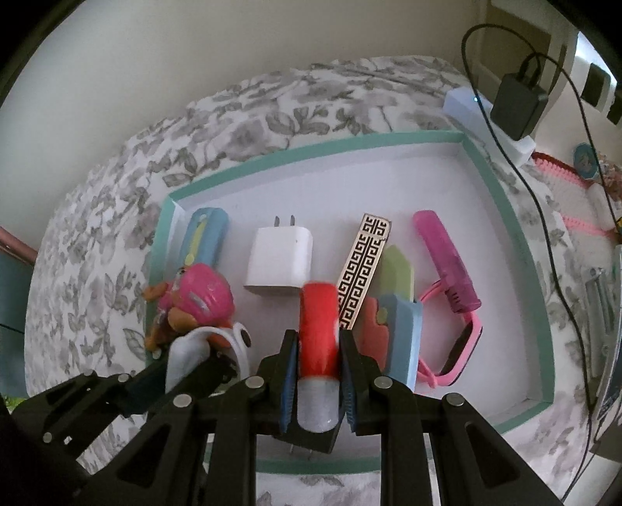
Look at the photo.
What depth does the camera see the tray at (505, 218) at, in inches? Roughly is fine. It's about 5 in away.
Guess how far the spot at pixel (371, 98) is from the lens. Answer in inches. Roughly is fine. 9 in, roughly.
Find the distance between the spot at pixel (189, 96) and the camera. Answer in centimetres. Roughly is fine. I'd say 34 cm.
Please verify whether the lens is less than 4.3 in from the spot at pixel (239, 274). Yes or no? No
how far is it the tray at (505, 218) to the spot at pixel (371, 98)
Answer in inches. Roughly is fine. The distance is about 8 in.
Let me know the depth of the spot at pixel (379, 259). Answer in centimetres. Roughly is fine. The camera is 15 cm from the spot at pixel (379, 259).
